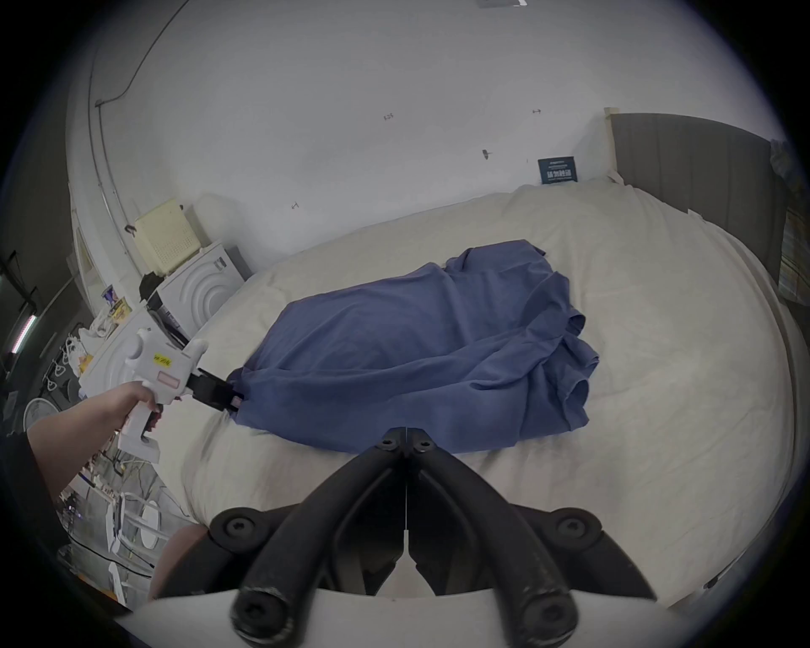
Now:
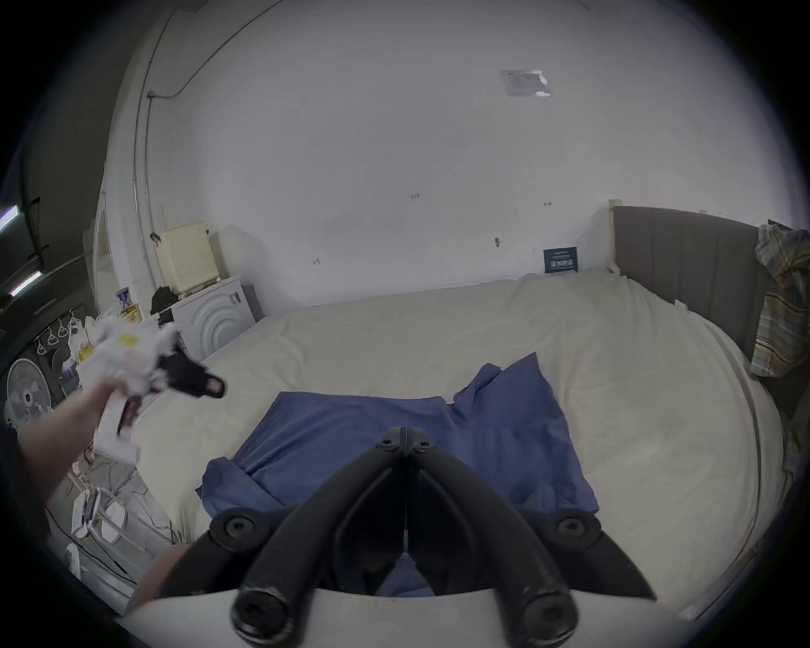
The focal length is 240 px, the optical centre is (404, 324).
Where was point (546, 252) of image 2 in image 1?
[540, 162]
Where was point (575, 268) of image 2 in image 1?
[574, 179]
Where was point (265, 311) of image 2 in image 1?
[252, 269]
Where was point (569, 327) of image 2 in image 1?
[575, 229]
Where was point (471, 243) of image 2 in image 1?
[456, 158]
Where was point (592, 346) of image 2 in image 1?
[605, 248]
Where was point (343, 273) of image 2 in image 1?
[324, 212]
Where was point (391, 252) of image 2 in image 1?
[371, 179]
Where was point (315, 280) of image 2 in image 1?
[297, 225]
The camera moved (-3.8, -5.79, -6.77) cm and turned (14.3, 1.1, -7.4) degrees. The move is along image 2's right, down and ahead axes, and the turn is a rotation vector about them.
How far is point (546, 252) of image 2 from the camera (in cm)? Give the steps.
In image 1: (540, 162)
Lens distortion: too large to triangulate
Estimated depth ≈ 98.0 cm
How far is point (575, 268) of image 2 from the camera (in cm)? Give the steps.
In image 1: (574, 179)
Lens distortion: too large to triangulate
Estimated depth ≈ 96.3 cm
